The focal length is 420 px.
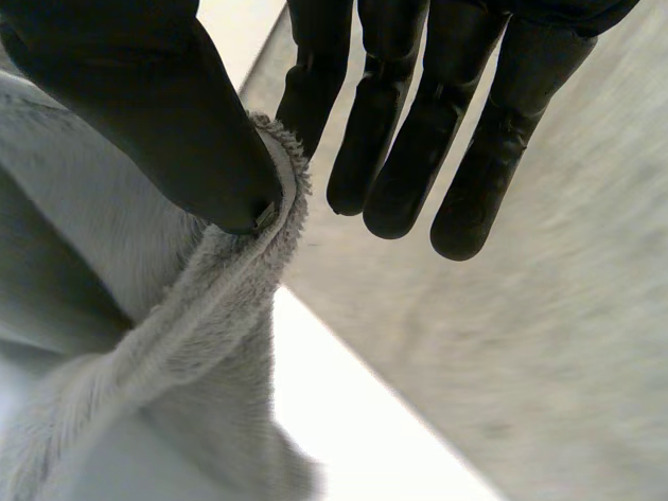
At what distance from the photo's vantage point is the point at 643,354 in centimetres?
51.2

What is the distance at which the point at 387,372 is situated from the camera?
688mm

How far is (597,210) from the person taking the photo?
547 mm

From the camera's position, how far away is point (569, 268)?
22.02 inches

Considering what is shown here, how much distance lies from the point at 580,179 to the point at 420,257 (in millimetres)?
248

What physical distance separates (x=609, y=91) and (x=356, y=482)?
0.574 meters

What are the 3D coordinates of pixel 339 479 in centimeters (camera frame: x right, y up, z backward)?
(0.6, -22.9, -41.6)

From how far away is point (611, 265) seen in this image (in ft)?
1.755

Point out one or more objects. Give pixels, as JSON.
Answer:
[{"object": "towel", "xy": [154, 346]}]

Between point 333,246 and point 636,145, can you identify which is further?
point 333,246

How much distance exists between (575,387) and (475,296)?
6.75 inches

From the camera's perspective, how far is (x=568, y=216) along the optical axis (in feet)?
1.850

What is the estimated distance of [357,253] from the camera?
2.404 feet

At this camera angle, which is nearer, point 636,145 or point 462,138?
point 636,145

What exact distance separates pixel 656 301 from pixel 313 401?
43.5 cm

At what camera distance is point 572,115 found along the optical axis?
1.866ft

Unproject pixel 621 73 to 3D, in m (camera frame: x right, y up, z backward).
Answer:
(0.375, 0.231, -0.541)
